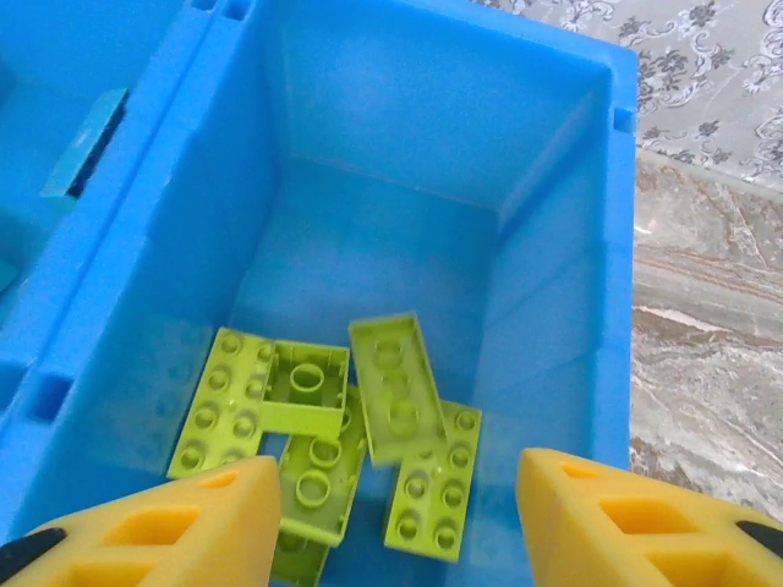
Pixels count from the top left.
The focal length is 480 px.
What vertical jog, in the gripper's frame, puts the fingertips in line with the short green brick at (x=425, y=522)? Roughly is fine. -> Down 4 in
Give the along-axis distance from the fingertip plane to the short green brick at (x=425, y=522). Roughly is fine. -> 3 in
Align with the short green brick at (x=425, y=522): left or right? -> Right
